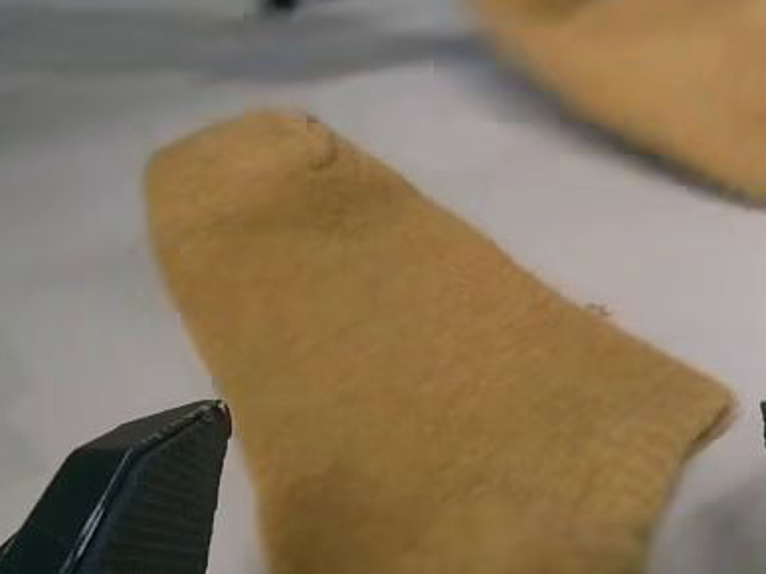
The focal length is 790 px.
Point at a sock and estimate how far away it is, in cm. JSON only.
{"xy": [466, 448], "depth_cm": 14.1}
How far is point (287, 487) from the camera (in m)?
0.14
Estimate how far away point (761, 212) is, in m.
0.21
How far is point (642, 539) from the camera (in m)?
0.12
